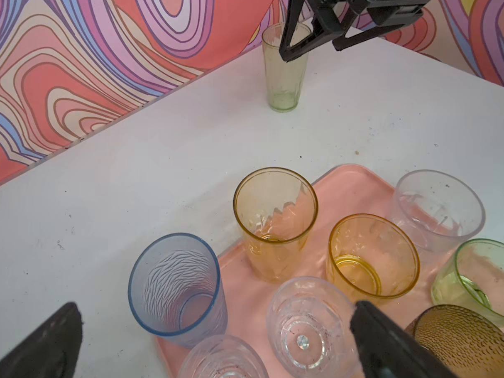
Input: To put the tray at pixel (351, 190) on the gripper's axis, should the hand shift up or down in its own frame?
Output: down
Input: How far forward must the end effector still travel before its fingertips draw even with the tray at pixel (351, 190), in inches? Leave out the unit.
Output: 11.8
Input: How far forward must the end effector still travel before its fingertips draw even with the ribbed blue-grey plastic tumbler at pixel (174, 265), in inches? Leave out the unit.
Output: 6.1
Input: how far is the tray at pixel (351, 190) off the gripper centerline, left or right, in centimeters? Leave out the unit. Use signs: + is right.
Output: +20.8
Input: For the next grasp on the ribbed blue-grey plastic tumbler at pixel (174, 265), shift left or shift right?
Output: left
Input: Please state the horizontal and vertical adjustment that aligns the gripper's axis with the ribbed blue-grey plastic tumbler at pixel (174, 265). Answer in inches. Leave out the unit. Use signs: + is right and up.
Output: (-1.7, -5.5)
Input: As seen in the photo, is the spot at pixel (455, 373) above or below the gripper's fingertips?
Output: below
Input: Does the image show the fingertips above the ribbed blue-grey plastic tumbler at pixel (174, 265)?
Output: no
